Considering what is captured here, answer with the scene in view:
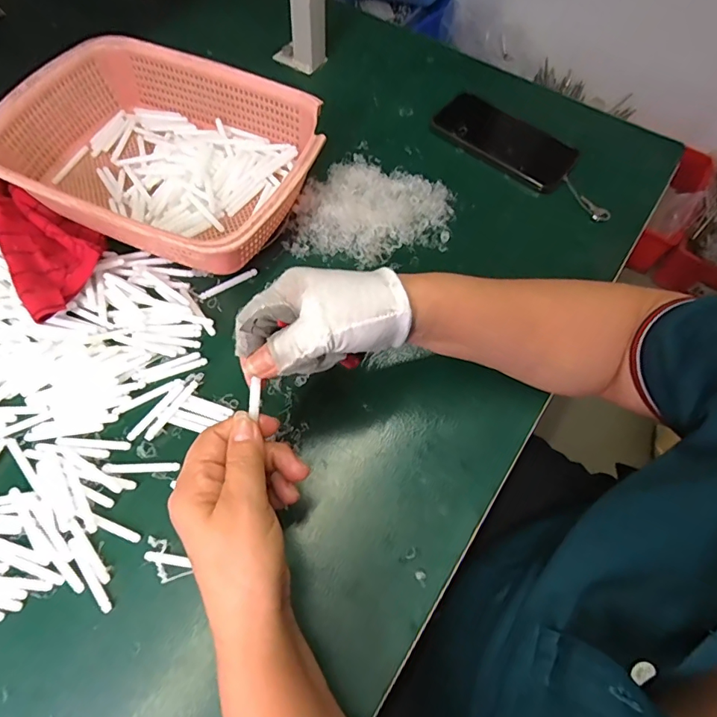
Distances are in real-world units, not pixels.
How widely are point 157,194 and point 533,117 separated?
1.419ft

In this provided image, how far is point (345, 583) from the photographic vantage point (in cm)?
34.0

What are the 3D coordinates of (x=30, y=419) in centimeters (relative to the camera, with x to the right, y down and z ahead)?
(-26.9, 5.0, 37.3)

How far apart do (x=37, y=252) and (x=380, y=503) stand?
0.376 metres

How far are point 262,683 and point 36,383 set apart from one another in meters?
0.301

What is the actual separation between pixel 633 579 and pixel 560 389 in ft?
0.581

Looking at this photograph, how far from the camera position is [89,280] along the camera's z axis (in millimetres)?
420

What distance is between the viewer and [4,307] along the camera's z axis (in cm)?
40.5

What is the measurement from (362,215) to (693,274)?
1.313m

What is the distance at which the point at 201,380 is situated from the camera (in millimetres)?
397

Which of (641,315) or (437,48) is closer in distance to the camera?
(641,315)

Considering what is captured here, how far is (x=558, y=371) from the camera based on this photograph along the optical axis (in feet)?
1.195

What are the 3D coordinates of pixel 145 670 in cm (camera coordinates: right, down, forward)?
(-14.3, 20.9, 31.1)

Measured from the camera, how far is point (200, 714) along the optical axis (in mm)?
304

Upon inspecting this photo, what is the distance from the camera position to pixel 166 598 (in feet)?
1.076

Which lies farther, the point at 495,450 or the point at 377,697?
the point at 495,450

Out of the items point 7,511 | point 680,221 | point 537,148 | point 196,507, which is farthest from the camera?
point 680,221

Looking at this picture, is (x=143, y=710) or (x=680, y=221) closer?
(x=143, y=710)

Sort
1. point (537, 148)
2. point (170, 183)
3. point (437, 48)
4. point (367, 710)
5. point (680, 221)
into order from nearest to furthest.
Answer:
point (367, 710)
point (170, 183)
point (537, 148)
point (437, 48)
point (680, 221)

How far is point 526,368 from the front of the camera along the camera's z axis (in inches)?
14.71

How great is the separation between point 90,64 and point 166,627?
21.25 inches

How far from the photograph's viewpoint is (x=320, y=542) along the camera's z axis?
351 mm

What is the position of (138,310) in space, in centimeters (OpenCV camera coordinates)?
(-20.3, -4.4, 42.0)
